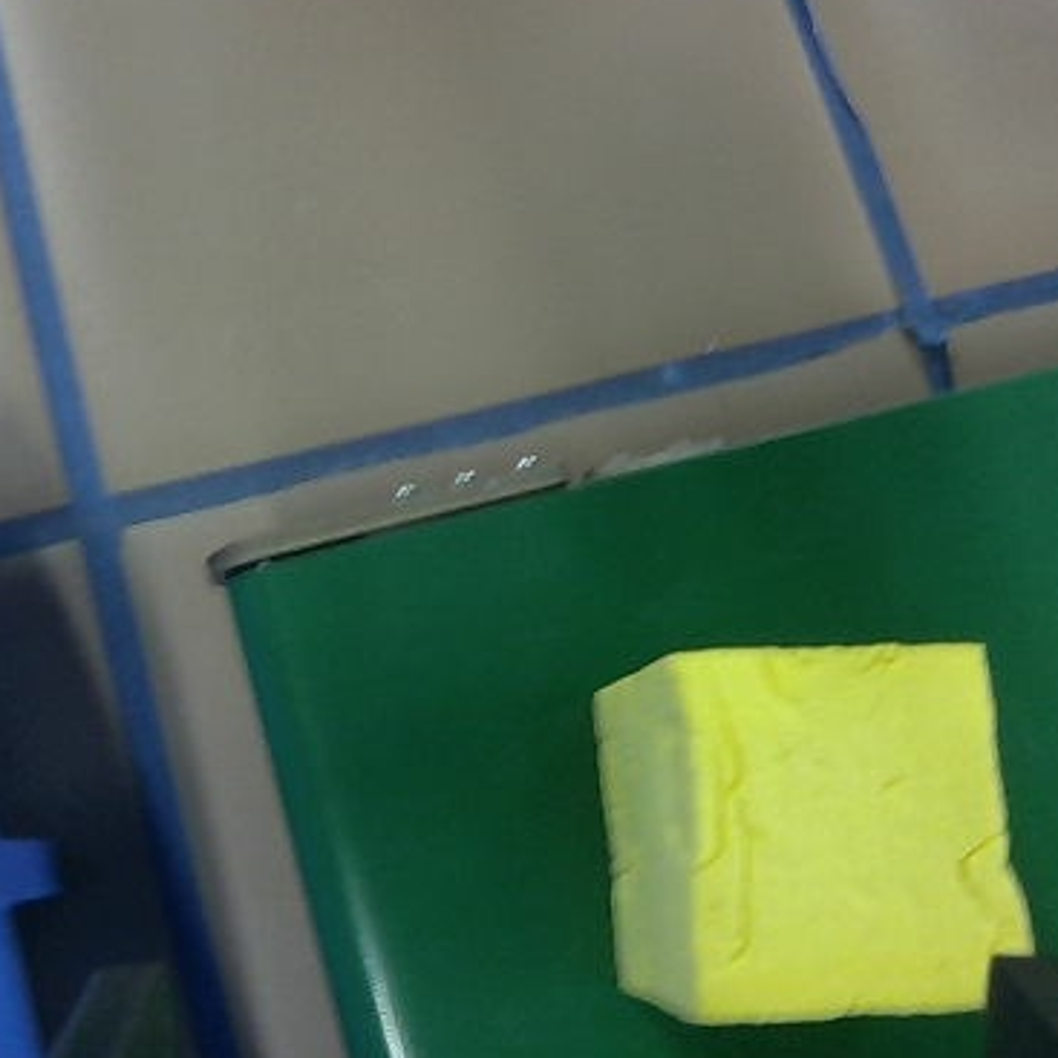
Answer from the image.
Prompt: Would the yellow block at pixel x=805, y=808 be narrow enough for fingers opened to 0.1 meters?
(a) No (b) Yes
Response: b

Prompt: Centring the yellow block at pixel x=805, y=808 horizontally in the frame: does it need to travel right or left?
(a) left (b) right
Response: a

